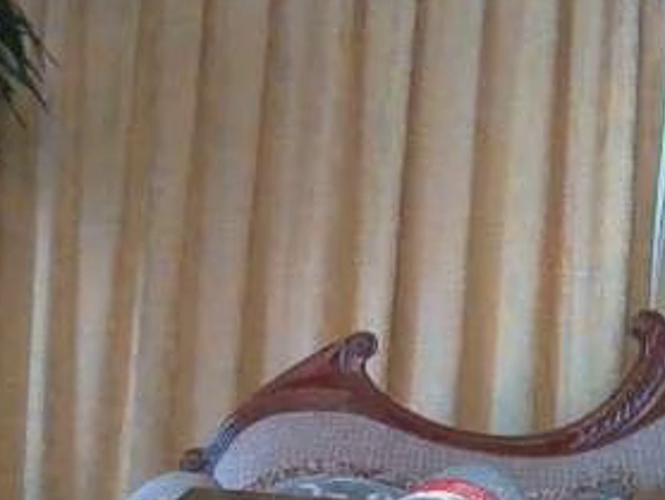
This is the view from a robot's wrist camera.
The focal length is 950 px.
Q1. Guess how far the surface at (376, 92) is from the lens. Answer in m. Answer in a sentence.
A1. The surface at (376, 92) has a depth from the camera of 2.42 m.

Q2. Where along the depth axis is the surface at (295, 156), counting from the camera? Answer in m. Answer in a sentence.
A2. Relative to the camera, the surface at (295, 156) sits at a depth of 2.42 m.

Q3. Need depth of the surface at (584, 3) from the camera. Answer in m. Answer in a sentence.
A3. In this image, the depth of the surface at (584, 3) is roughly 2.42 m.

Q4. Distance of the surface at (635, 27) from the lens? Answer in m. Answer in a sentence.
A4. The surface at (635, 27) has a depth from the camera of 2.40 m.

